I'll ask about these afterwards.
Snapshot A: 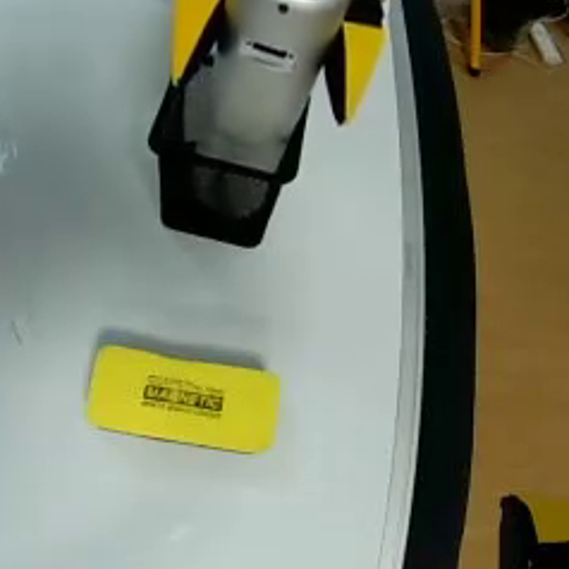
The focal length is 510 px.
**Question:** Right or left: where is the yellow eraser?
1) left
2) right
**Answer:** 1) left

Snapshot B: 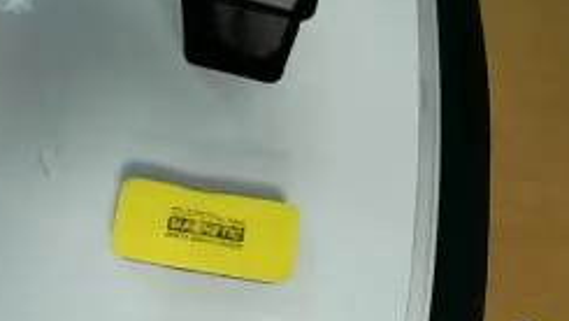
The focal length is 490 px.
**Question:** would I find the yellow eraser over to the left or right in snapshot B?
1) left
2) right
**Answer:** 1) left

